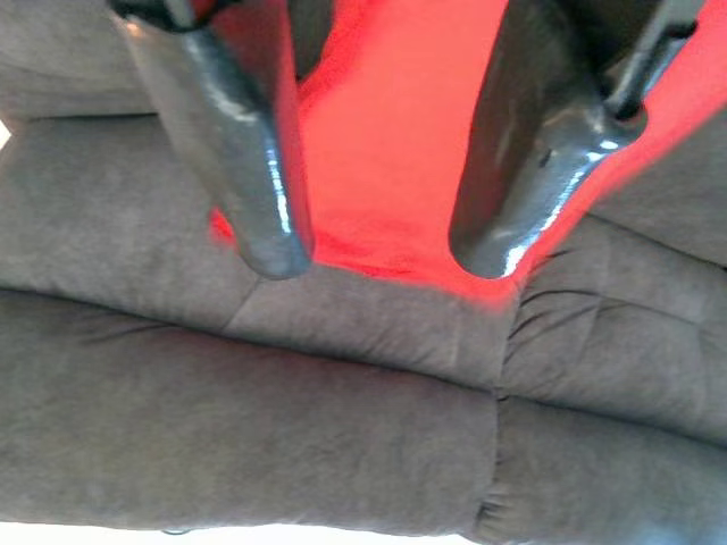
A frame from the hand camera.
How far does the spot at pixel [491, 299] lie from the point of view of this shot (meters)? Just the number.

0.67

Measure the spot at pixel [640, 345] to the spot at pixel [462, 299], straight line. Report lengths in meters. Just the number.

0.36

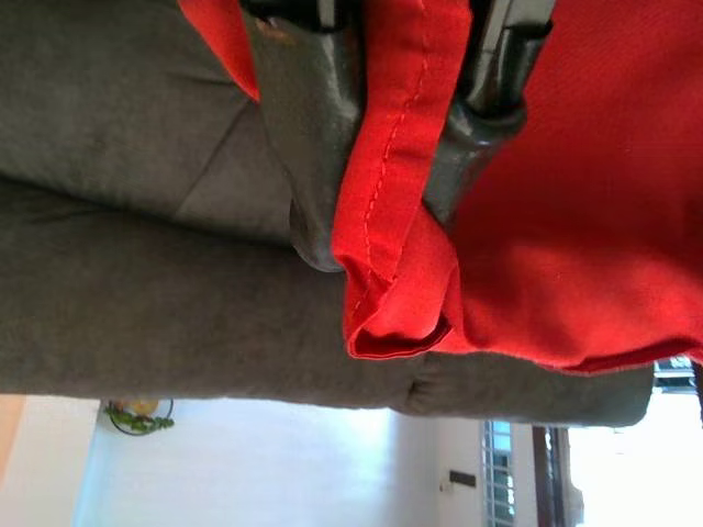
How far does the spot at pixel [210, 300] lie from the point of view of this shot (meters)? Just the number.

0.51

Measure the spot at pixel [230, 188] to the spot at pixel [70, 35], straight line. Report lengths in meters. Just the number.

0.22

